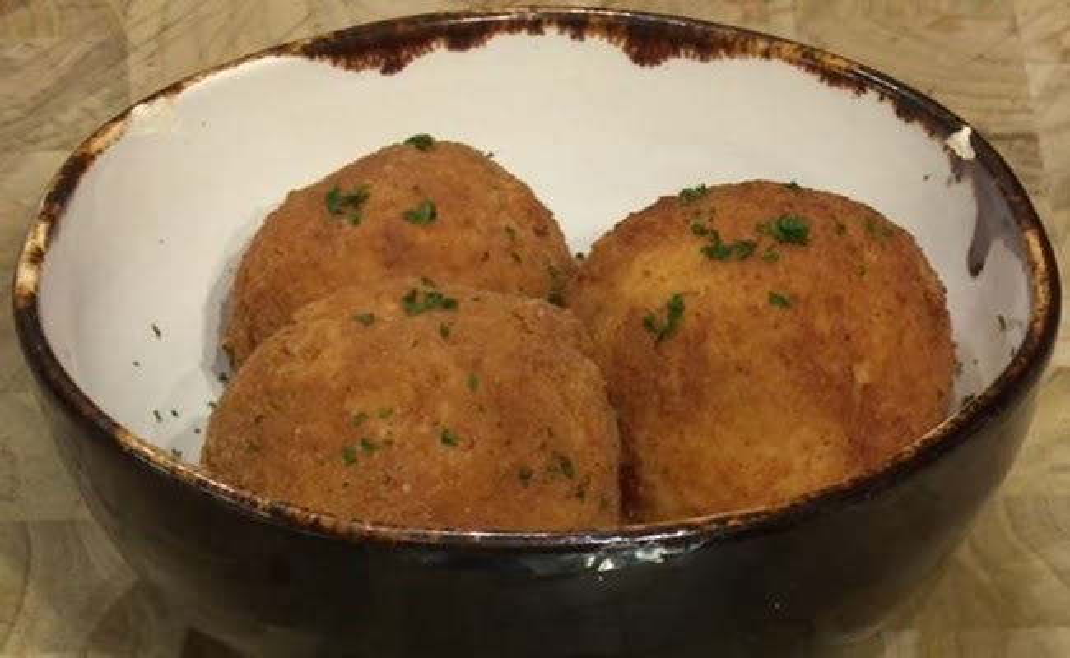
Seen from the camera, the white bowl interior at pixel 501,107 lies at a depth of 49.0 cm.
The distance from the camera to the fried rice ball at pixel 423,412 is 38.4 cm.
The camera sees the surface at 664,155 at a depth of 48.9 cm.
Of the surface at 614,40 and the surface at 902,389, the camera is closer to the surface at 902,389.
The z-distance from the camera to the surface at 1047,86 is 57.1 cm.
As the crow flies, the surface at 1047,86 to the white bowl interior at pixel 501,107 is 14.1 cm.
